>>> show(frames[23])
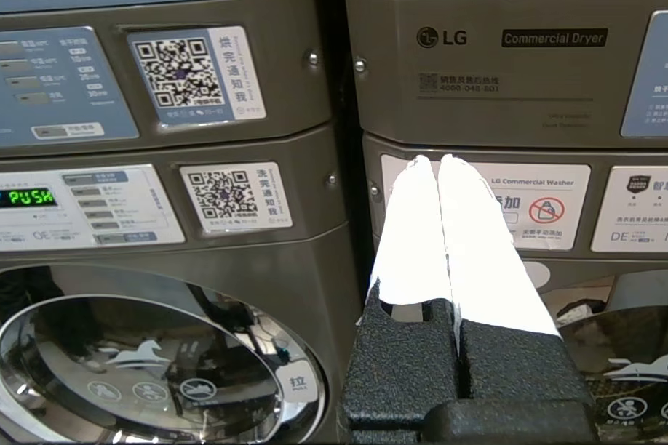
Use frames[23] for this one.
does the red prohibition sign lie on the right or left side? right
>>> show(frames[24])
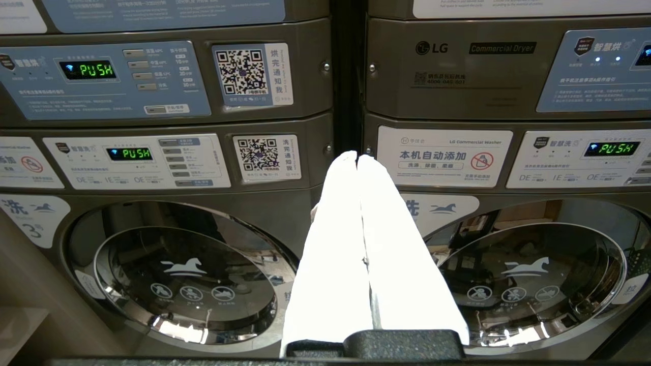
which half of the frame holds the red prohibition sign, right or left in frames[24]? left
